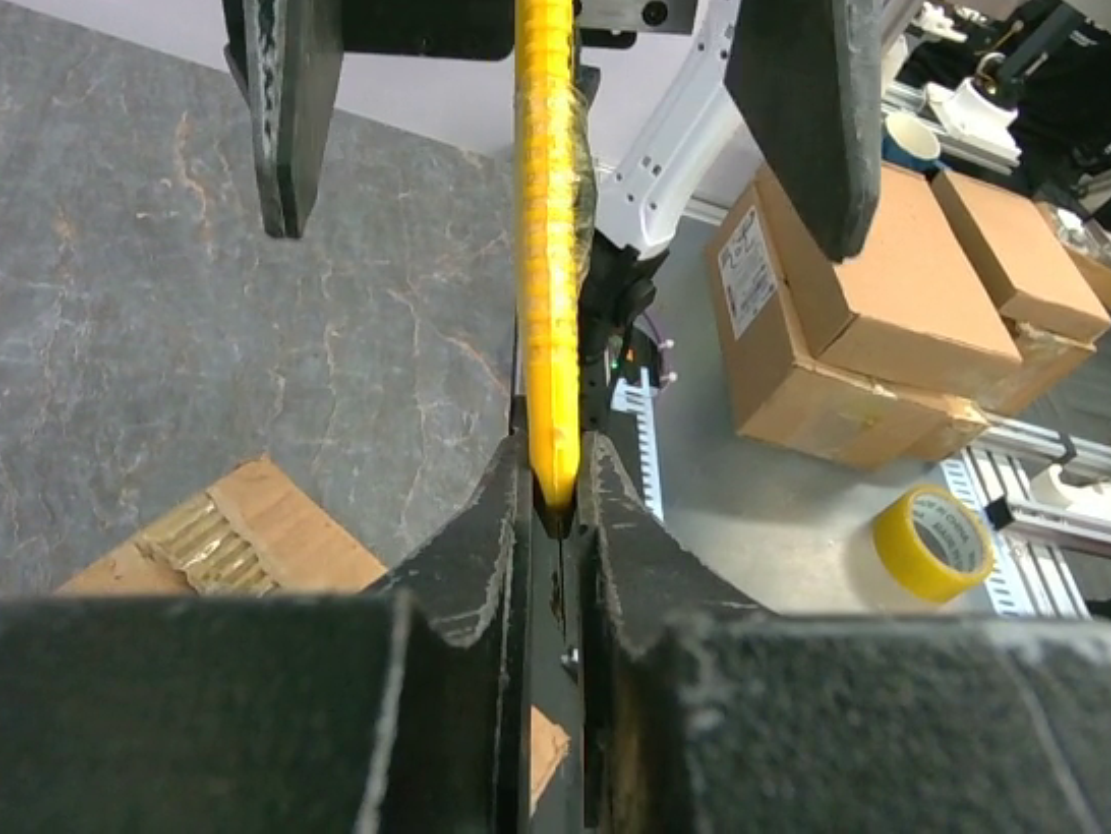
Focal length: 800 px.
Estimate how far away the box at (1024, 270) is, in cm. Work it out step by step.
True size ≈ 21.3 cm
Edge pixels: (959, 175), (1072, 339)
Apparent size = √((1072 - 959)² + (339 - 175)²) = 199 px
Distance = focal length · true size / apparent size = 800 · 21.3 / 199 = 85.6 cm
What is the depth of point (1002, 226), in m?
0.836
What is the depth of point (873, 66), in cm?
12.2
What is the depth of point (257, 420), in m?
0.572
